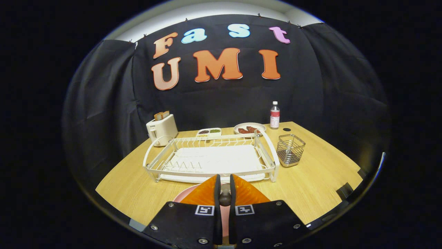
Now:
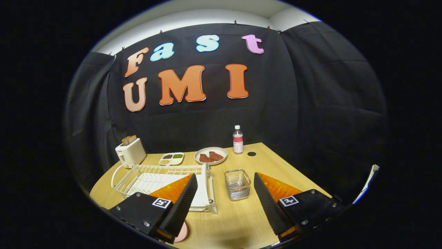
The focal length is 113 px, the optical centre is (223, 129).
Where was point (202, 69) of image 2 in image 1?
[238, 51]
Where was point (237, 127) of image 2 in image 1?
[274, 103]
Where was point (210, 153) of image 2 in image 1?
[248, 127]
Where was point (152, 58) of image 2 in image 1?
[183, 41]
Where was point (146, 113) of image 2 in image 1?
[179, 91]
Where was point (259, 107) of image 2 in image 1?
[290, 89]
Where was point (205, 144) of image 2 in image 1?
[239, 121]
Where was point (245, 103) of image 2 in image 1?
[277, 85]
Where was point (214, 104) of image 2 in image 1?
[249, 83]
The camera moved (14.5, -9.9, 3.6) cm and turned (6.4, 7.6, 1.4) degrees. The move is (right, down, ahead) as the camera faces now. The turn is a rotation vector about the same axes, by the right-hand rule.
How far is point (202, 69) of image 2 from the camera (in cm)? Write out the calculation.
Same point in image 1: (238, 51)
Lens distortion: too large to triangulate
Estimated depth ≈ 66.7 cm
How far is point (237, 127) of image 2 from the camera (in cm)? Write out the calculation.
Same point in image 1: (274, 103)
Lens distortion: too large to triangulate
Estimated depth ≈ 63.0 cm
